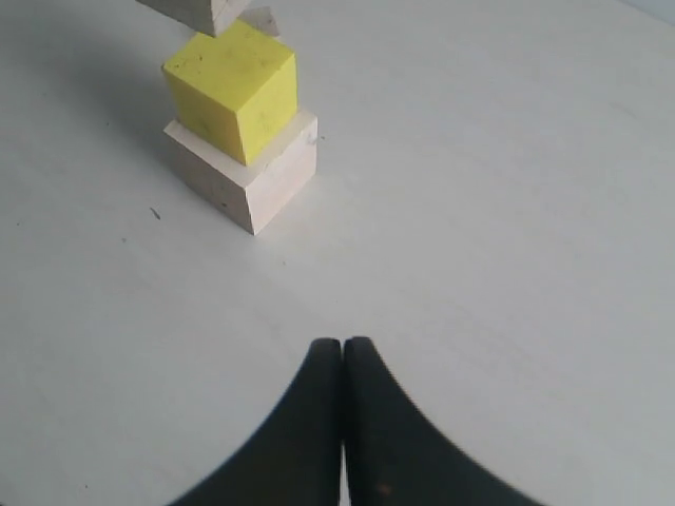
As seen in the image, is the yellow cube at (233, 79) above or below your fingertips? Above.
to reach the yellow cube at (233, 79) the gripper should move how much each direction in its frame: Left by 6.2 cm, then up by 5.0 cm, then forward by 23.2 cm.
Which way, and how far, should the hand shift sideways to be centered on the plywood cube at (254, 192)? Left by 5.7 cm.
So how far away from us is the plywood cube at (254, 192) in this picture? 37.3 cm.
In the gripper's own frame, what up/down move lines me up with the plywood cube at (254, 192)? Down by 2.9 cm.
